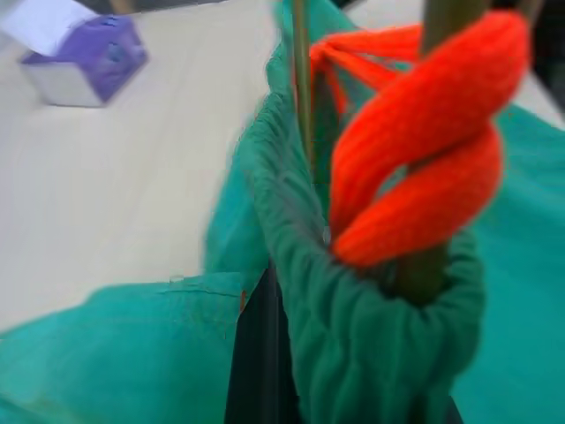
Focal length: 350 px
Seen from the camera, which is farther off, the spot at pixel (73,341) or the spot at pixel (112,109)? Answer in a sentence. That's the spot at pixel (112,109).
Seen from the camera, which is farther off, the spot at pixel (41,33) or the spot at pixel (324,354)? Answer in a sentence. That's the spot at pixel (41,33).
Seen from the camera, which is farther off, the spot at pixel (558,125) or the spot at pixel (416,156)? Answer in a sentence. That's the spot at pixel (558,125).
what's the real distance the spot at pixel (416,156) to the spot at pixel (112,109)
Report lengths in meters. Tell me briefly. Roughly 0.443 m in a straight line.
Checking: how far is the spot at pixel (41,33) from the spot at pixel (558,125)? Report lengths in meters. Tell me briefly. Close to 0.544 m.
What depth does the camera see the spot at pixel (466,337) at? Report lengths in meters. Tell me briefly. 0.062 m.
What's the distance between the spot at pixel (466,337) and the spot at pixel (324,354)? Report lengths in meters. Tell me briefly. Around 0.026 m.
